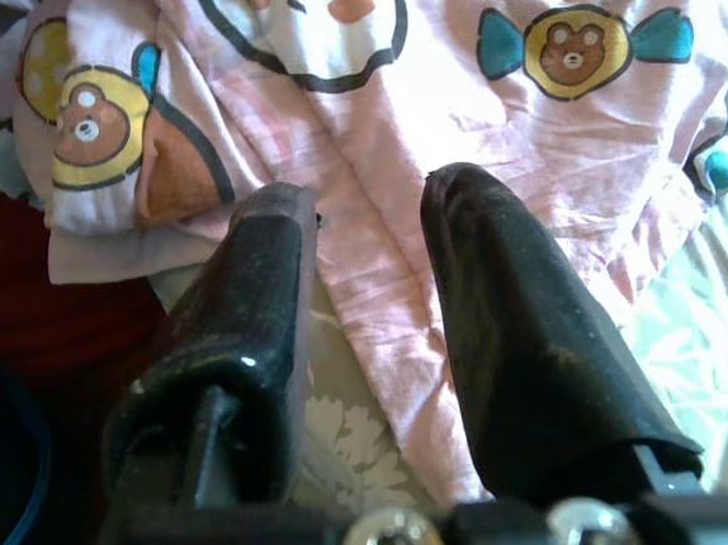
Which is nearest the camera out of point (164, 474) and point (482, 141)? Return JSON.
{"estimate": "point (164, 474)"}
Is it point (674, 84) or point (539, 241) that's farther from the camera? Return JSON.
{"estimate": "point (674, 84)"}
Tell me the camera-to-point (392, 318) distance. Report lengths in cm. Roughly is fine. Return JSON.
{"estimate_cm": 31}
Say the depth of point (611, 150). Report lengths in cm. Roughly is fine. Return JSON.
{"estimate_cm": 33}
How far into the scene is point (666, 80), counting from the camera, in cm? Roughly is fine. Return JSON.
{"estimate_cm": 33}
